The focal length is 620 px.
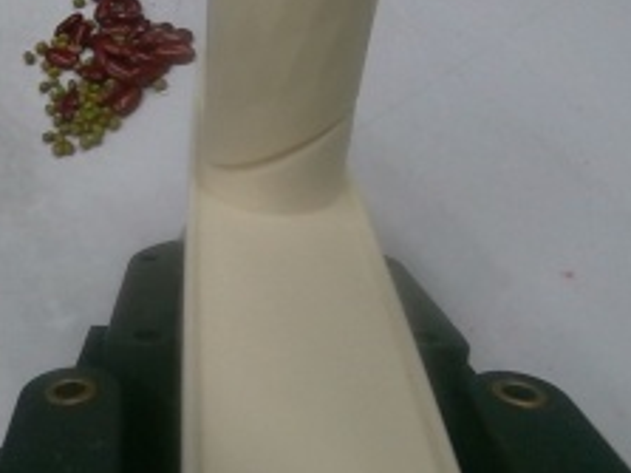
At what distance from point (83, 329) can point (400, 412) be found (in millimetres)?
136

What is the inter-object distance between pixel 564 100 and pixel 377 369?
0.628 ft

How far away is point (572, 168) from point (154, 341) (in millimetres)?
181

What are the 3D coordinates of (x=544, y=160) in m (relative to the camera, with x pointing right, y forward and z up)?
(0.075, 0.224, 0.025)

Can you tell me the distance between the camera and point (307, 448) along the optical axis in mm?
69

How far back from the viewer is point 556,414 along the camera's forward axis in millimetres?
72

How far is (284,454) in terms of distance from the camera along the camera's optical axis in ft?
0.22

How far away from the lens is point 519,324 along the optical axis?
189mm

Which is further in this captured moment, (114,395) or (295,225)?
(295,225)

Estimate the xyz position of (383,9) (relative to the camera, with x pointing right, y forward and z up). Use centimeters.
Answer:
(2.6, 26.8, 9.3)

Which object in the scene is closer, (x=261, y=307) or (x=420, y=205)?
(x=261, y=307)

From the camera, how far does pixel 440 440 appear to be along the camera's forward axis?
2.80 inches

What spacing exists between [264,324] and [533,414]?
0.03 metres

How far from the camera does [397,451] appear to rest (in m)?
0.07

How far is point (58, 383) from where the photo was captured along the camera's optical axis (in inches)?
2.71

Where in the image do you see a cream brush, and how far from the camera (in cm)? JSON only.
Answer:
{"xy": [307, 434], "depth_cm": 7.0}

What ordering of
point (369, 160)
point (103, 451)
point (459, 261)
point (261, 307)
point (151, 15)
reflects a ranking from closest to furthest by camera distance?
1. point (103, 451)
2. point (261, 307)
3. point (459, 261)
4. point (369, 160)
5. point (151, 15)

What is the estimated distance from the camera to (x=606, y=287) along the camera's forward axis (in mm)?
197
